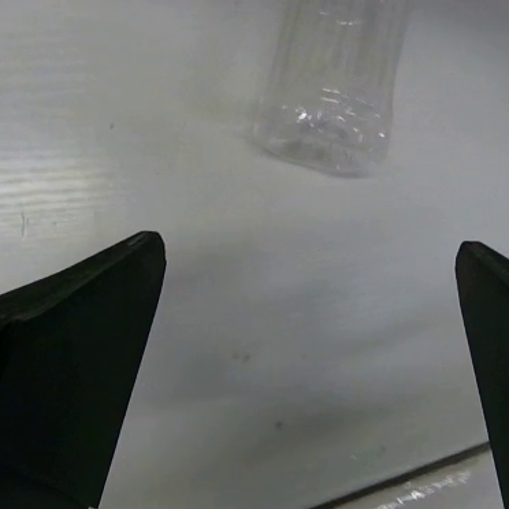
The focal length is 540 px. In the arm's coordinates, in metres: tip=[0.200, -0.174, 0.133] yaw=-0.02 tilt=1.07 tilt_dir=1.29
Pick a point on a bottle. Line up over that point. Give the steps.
Bottle: at (323, 121)
Going straight down, the gripper lands at: (208, 253)
Error right in the picture ≈ 0.059 m
Error up in the picture ≈ 0.071 m
Picture right, in the arm's axes = (cos(yaw), sin(yaw)) = (cos(-0.02), sin(-0.02)) = (1.000, -0.020)
Picture up, in the arm's axes = (-sin(yaw), cos(yaw)) = (0.020, 1.000)
Move = error right × picture right + error up × picture up = 0.059 × (1.000, -0.020) + 0.071 × (0.020, 1.000) = (0.060, 0.070) m
Goal = tip + move = (0.200, -0.174) + (0.060, 0.070) = (0.260, -0.104) m
Distance to move = √(0.060² + 0.070²) = 0.092 m
Lined up to begin with (within 0.02 m)? 0.092 ≥ 0.02, so no
